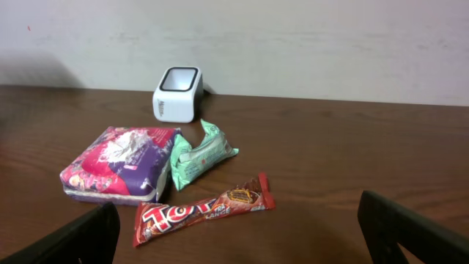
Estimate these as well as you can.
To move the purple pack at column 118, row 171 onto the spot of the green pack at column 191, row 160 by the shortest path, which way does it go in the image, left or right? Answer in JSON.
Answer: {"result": "right"}
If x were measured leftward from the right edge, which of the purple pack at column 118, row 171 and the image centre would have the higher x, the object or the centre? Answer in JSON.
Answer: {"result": "the object"}
